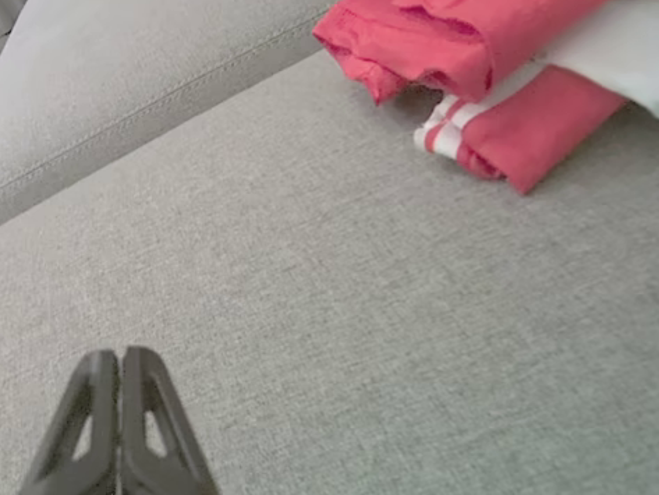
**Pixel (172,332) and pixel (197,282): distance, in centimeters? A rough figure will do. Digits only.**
3

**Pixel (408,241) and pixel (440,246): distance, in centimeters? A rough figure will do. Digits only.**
1

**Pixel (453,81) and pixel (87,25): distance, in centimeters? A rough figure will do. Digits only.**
64

